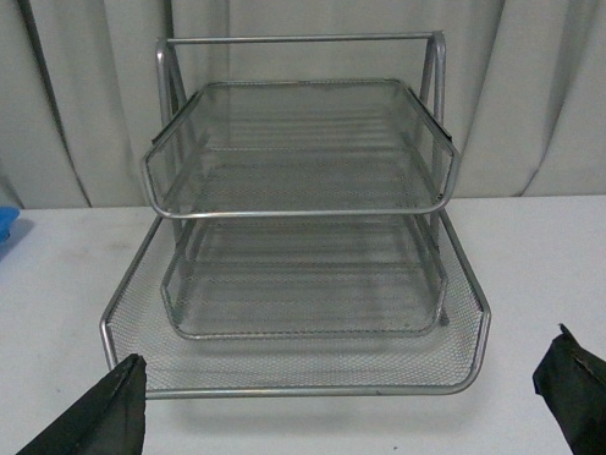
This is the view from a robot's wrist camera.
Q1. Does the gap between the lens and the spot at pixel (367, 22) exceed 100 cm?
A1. No

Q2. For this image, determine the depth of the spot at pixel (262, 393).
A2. Approx. 30.1 cm

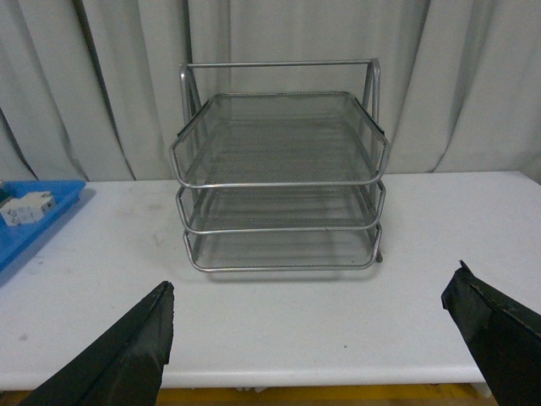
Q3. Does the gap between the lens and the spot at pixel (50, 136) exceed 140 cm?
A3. No

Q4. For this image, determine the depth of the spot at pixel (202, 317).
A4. Approx. 42.5 cm

